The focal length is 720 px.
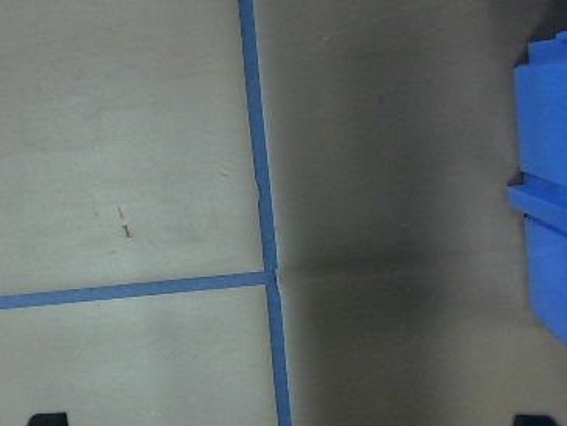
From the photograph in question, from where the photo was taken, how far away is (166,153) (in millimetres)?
503

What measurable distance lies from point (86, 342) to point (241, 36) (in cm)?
25.0

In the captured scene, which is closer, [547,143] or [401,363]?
[547,143]

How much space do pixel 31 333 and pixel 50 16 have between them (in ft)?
0.759

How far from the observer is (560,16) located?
0.494 meters

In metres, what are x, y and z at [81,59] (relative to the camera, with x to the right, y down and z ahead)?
(-0.140, -0.107, 0.489)

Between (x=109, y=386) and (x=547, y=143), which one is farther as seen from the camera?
(x=109, y=386)

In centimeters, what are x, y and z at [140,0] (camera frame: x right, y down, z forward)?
(-9.8, -14.5, 48.3)

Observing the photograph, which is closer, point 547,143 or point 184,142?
point 547,143

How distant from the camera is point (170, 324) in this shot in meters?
0.525

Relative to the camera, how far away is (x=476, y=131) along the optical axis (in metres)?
0.507

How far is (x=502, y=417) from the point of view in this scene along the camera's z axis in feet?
1.789

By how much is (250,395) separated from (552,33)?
32.9 cm

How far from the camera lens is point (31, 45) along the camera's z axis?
1.594ft

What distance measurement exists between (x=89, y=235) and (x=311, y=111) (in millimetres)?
182

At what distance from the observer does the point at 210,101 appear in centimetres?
49.7

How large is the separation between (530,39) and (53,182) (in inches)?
13.50

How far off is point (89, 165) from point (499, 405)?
345 millimetres

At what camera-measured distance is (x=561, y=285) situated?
0.464 m

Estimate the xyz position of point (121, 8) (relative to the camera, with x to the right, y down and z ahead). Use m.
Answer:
(-0.111, -0.140, 0.483)

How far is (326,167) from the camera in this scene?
50.8 centimetres
